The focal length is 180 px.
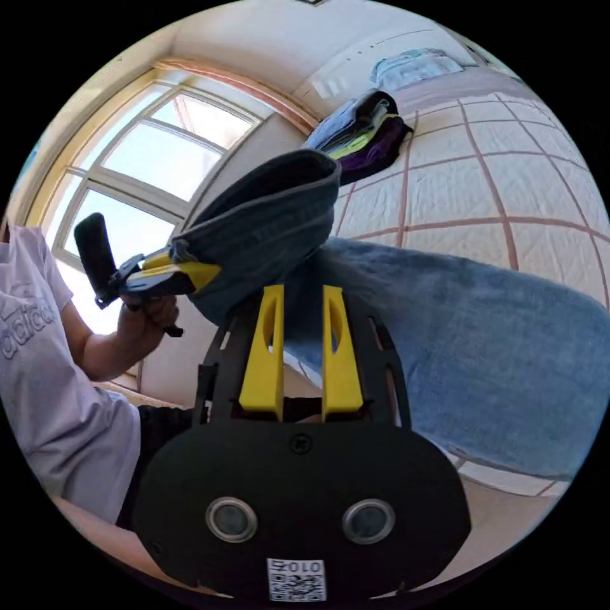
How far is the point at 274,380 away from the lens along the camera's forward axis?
68mm

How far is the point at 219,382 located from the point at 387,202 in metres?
0.47

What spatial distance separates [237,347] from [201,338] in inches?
53.93

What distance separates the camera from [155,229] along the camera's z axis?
118.5 centimetres

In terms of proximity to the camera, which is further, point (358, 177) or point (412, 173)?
point (358, 177)

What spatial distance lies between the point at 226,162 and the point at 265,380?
1801 mm

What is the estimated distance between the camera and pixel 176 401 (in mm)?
1098

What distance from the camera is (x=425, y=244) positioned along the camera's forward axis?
0.846ft

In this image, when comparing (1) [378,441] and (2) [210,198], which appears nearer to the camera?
(1) [378,441]

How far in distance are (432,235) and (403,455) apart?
0.34m

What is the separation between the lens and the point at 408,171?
12.44 inches

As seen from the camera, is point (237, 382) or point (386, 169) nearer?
point (237, 382)

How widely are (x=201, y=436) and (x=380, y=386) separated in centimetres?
7.0

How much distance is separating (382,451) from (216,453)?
0.05 m

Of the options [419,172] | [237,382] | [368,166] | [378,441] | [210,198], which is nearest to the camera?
[378,441]

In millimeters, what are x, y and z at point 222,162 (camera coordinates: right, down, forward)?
(-728, -1285, 1096)

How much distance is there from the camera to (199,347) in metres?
1.20

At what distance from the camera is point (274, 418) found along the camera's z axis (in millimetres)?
60

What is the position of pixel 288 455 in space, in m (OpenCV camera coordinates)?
(-0.005, 0.042, 0.042)

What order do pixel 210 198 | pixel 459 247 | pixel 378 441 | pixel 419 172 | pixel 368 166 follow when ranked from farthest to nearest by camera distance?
1. pixel 210 198
2. pixel 368 166
3. pixel 419 172
4. pixel 459 247
5. pixel 378 441

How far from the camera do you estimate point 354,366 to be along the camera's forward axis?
73 millimetres

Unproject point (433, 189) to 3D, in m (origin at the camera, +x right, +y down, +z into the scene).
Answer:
(0.264, -0.253, 0.257)

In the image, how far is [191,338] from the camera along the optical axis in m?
1.16
